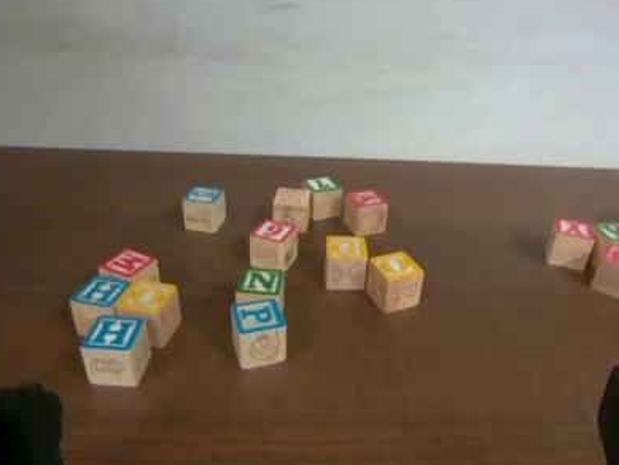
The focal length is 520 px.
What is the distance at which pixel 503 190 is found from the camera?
566 mm

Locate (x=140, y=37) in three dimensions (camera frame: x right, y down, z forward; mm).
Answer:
(-183, -211, 556)

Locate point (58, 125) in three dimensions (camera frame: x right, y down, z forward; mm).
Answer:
(-298, -127, 610)

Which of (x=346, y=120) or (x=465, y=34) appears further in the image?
(x=346, y=120)

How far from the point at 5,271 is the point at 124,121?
0.256 meters

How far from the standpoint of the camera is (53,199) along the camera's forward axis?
0.512m

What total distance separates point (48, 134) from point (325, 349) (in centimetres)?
46.3

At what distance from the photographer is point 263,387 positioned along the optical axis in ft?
1.044

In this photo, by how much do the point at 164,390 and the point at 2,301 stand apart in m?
0.159

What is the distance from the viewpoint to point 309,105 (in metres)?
0.593

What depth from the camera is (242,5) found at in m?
0.538

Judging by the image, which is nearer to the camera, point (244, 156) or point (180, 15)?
point (180, 15)

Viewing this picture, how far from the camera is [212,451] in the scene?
27.9 cm

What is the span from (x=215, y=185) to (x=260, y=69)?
0.140 meters

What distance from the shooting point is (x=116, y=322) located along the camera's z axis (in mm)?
317

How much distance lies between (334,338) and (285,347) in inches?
1.59

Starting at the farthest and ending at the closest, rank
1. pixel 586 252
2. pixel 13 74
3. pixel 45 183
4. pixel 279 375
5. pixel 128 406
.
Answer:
pixel 13 74 → pixel 45 183 → pixel 586 252 → pixel 279 375 → pixel 128 406

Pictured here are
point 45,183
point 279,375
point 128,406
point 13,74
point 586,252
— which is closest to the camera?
point 128,406

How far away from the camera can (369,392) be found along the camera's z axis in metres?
0.317

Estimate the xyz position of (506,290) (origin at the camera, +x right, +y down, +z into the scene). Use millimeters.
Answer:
(157, 46, 410)

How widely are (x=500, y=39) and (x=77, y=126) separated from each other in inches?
19.37

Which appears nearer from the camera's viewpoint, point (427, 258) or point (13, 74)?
point (427, 258)

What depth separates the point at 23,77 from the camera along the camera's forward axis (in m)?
0.581
